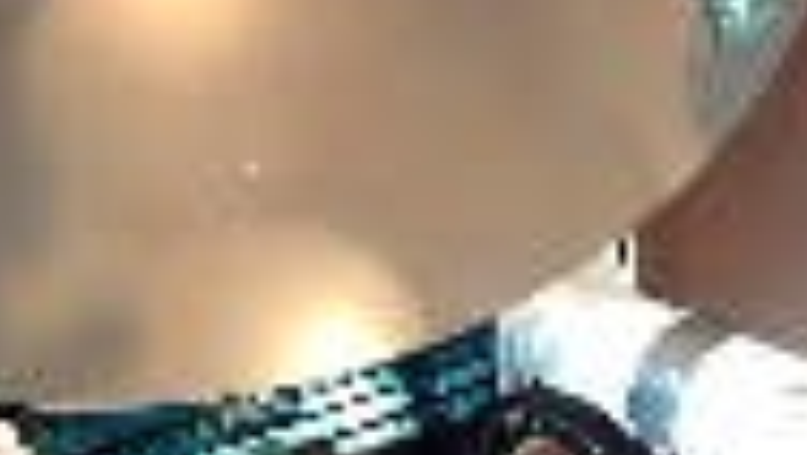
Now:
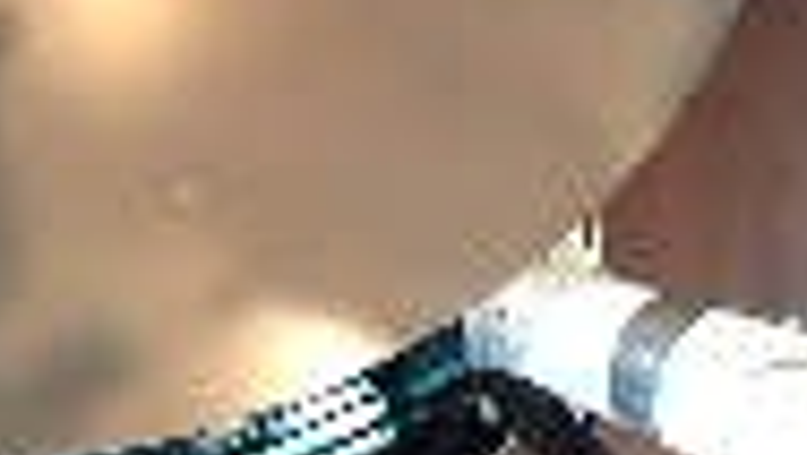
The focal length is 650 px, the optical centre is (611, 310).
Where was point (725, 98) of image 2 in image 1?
[764, 135]
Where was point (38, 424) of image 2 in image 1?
[74, 375]
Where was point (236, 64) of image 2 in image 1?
[315, 52]
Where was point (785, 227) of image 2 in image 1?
out of view
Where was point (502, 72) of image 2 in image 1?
[561, 88]
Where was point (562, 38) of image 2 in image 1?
[620, 61]
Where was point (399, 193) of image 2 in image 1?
[453, 191]
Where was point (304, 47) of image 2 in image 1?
[380, 43]
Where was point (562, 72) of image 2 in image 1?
[617, 94]
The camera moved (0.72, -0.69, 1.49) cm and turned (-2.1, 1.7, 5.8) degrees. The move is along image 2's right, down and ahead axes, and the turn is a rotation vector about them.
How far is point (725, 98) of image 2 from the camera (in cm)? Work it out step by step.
In image 1: (764, 135)
Lens distortion: small
With the camera's turn undone = (764, 135) rotated by (2.1, -1.7, -5.8) degrees = (726, 97)
Parallax in x = 726 - 725 = 1 px, too small to triangulate
Depth by eye ~ 170.6 cm
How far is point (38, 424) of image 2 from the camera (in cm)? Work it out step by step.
In image 1: (74, 375)
Lens distortion: too large to triangulate
Depth by eye ~ 21.6 cm
